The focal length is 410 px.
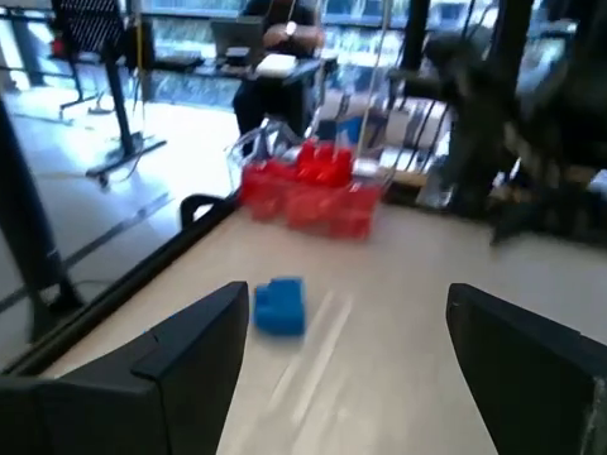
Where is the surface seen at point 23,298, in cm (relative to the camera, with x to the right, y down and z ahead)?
(-119.0, 30.3, 171.2)

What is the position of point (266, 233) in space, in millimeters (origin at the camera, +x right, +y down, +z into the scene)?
(-57, 9, 628)

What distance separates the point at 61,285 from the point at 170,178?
4.687 ft

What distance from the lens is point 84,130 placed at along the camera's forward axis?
3.55 metres

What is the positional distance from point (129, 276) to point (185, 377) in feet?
1.58

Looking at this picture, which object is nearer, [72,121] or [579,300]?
[579,300]

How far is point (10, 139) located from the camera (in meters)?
1.18

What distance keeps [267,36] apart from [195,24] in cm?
156.3

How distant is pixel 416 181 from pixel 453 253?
8.42 inches

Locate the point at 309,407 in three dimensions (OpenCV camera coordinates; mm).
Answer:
(5, 167, 378)

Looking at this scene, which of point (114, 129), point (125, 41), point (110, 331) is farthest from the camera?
point (114, 129)

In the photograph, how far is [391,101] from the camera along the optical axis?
1.10 meters

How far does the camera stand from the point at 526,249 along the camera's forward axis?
0.61 metres

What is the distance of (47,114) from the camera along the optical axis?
12.338 feet

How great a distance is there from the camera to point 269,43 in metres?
2.25

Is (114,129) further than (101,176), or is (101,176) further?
(114,129)

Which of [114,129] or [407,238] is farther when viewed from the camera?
[114,129]

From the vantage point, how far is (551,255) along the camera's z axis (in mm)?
595

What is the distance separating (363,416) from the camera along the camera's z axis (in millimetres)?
371

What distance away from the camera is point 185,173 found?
2.85 m

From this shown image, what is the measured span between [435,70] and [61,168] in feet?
9.16

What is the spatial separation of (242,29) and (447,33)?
1.45m

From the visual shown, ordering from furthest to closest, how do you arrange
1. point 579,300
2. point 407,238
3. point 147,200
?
point 147,200, point 407,238, point 579,300
